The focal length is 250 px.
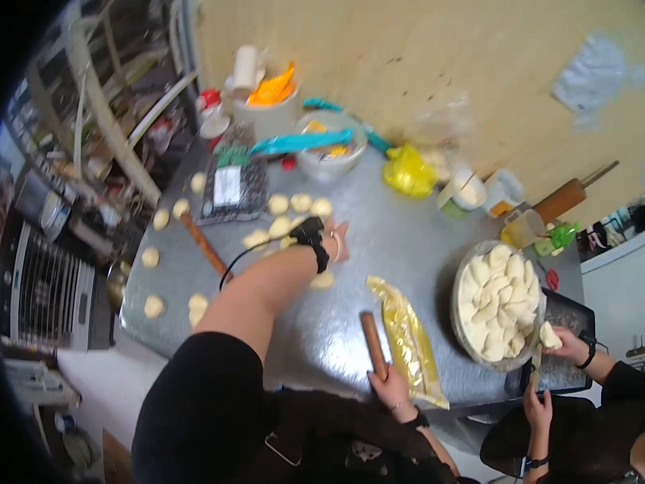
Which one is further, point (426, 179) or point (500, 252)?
point (426, 179)

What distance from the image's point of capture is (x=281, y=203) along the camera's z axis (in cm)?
67.0

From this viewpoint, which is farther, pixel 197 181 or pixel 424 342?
pixel 197 181

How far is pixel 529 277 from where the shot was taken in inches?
20.54

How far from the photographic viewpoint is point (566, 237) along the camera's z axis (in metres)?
0.565

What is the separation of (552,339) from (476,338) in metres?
0.225

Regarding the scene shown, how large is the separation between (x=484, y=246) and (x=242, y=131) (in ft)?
2.326

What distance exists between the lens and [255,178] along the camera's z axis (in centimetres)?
61.8

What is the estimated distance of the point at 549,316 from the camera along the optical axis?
0.627 m

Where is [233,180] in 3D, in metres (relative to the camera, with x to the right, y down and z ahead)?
(-0.228, -0.152, 0.591)

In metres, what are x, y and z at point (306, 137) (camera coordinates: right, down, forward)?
(-0.050, -0.277, 0.625)

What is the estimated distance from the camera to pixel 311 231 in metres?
0.443

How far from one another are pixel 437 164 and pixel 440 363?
0.621 metres

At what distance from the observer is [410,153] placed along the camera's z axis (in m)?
0.672

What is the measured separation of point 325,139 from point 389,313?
0.490 m

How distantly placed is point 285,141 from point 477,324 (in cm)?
73.1

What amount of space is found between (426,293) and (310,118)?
62.1 centimetres

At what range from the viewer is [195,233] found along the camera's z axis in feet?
1.966

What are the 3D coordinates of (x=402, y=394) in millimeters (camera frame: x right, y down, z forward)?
(160, 331, 445)

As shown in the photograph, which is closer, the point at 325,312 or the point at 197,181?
the point at 325,312

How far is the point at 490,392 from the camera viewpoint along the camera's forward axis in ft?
1.669
